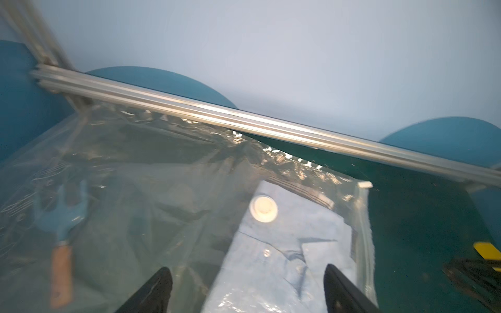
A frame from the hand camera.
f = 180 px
Input: how much to move the arm left or right and up or down so it lines up with the wooden handle
Use a full sentence.
Output: Depth aside, aligning with the wooden handle needs a move of 28.6 cm left and 18.0 cm down.
Input: What is the remaining forward travel for the fingers to reach the round white valve? Use a full sentence.
Output: In the gripper's forward direction, the gap from the tips to the round white valve measures 18.9 cm.
Input: Along the gripper's forward direction, how far do the fingertips have left to the folded light blue shirt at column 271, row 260? Use a full sentence.
Output: Projected onto the approach axis, the distance from the fingertips to the folded light blue shirt comes to 12.2 cm.
Input: how much up/down does the arm need to go, in the tool frame, to face the folded light blue shirt straight on
Use a full sentence.
Output: The gripper's vertical error to the folded light blue shirt, expressed in its own frame, is 18.0 cm down.
Input: can u tell if the folded light blue shirt is left or right of gripper
Use a full sentence.
Output: Horizontally, the folded light blue shirt is offset from the gripper to the right.
Input: Say whether the arm needs to shift left or right to align with the round white valve. Use a full sentence.
Output: With respect to the fingers, the round white valve is located on the right.
Input: How far does the hand need to go straight ahead to be even with the wooden handle? Use a full sentence.
Output: The approach depth from the fingertips to the wooden handle is about 10.1 cm.
